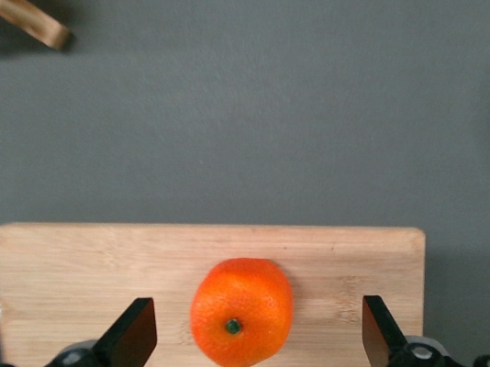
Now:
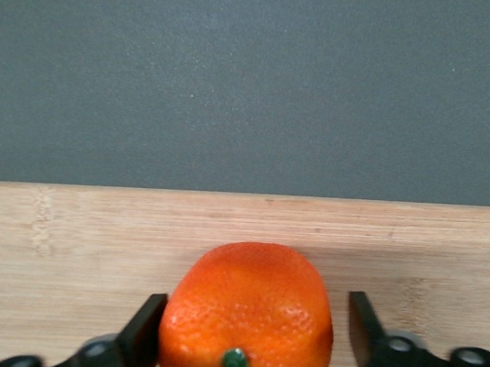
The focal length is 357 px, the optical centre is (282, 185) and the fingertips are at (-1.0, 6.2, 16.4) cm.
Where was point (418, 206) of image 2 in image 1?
[350, 230]
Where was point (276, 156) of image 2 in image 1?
[258, 199]
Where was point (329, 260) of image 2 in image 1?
[293, 266]
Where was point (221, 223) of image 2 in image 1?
[224, 246]
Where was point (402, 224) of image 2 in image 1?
[339, 242]
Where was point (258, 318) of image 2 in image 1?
[244, 302]
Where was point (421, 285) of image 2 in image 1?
[353, 281]
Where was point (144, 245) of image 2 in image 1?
[175, 261]
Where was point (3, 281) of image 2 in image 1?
[86, 287]
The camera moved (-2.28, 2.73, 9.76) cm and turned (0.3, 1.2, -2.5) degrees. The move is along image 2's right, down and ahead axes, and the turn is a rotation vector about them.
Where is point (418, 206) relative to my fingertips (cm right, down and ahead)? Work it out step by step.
Same point in image 1: (350, 230)
Lens distortion: small
Without the rotation = (350, 230) rotated by (-0.3, -1.2, 2.5) degrees = (340, 234)
Disparity in x = 340 − 418 = -78 px
Pixels from centre = 340 − 282 = 58 px
Depth = (focal length × move right − pixels from centre × move ahead) ÷ disparity = (357 × (-2.28) − 58 × 9.76) ÷ (-78) = (-813.96 − 566.08) ÷ (-78) = -1380.04 ÷ (-78) = 17.7 cm
Right of the camera = (x − centre x) × depth ÷ focal length = (418 − 282) × 17.7 ÷ 357 = 6.7 cm
Down from the camera = (y − centre y) × depth ÷ focal length = (206 − 185) × 17.7 ÷ 357 = 1.0 cm
From the fingertips = (right, down, depth) − fingertips = (6.7, 1.0, 17.7) − (-1.0, 6.2, 16.4) = (7.7, -5.2, 1.3) cm
Would the fingertips close on that exact spot? no
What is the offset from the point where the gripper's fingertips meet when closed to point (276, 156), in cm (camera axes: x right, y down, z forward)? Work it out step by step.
Same point in image 1: (258, 199)
Lens distortion: small
Without the rotation = (258, 199) rotated by (-0.3, -1.2, 2.5) degrees = (250, 200)
Disparity in y = 200 − 156 = 44 px
Pixels from centre = 200 − 185 = 15 px
Depth = (focal length × move down − pixels from centre × move ahead) ÷ disparity = (357 × 2.73 − 15 × 9.76) ÷ 44 = (974.61 − 146.4) ÷ 44 = 828.21 ÷ 44 = 18.8 cm
Right of the camera = (x − centre x) × depth ÷ focal length = (276 − 282) × 18.8 ÷ 357 = -0.3 cm
Down from the camera = (y − centre y) × depth ÷ focal length = (156 − 185) × 18.8 ÷ 357 = -1.5 cm
From the fingertips = (right, down, depth) − fingertips = (-0.3, -1.5, 18.8) − (-1.0, 6.2, 16.4) = (0.7, -7.7, 2.4) cm
Would the fingertips close on that exact spot? no
